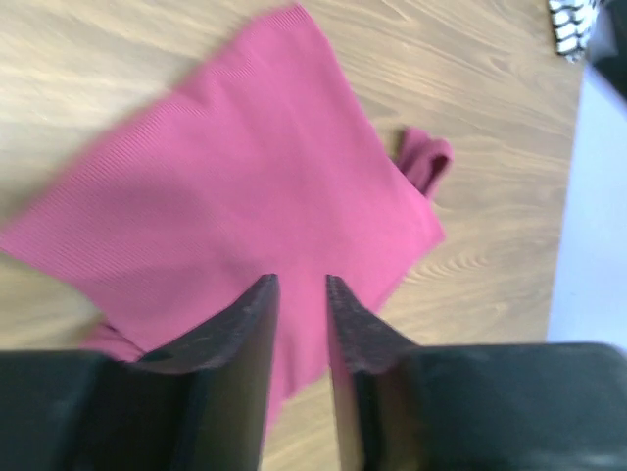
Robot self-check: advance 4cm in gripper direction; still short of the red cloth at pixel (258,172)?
yes
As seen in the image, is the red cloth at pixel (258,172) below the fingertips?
no
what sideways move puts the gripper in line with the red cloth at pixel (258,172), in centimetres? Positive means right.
-2.9
